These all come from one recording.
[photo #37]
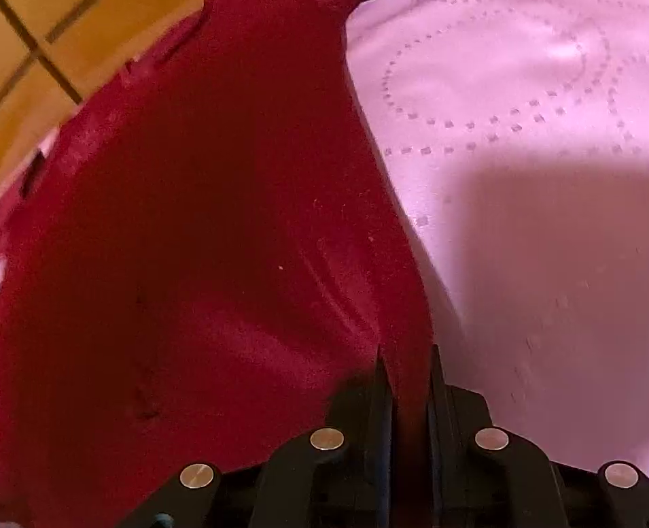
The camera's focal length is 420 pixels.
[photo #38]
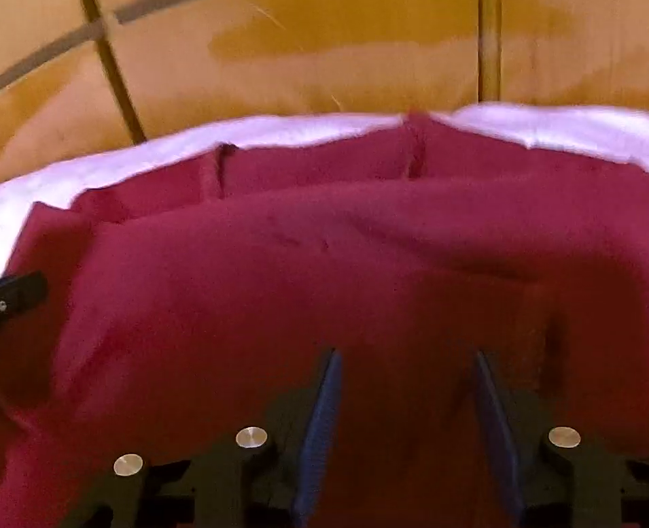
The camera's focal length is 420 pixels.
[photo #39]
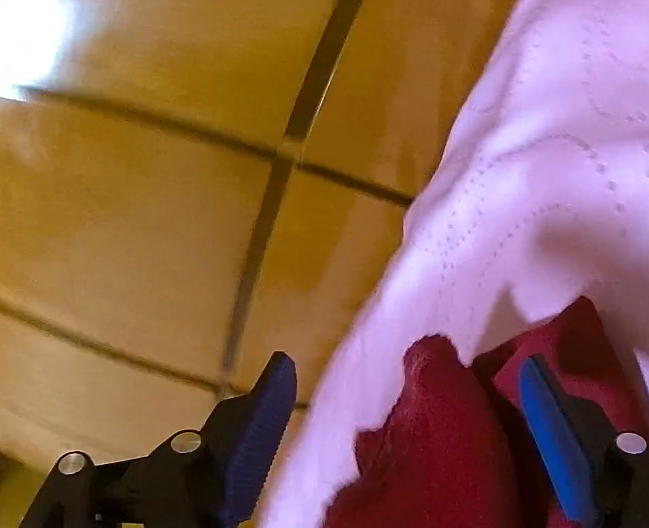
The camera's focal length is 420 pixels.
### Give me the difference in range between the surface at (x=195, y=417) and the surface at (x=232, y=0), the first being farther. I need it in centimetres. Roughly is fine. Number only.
37

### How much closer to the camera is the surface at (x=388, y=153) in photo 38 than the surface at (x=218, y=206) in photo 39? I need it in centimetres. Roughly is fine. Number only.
22

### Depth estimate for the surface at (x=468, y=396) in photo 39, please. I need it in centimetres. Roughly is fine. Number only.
14

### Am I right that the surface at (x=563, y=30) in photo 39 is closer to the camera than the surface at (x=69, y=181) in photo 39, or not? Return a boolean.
True

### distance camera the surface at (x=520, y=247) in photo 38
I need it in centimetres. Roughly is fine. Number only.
16

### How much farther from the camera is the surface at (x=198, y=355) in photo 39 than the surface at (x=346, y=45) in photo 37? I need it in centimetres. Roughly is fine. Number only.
36

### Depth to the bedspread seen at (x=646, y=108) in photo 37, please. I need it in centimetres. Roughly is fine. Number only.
12

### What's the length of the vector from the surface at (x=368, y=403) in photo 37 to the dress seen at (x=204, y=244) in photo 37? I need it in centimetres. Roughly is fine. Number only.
12

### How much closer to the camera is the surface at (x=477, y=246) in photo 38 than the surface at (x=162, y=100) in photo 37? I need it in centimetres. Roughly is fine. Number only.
14

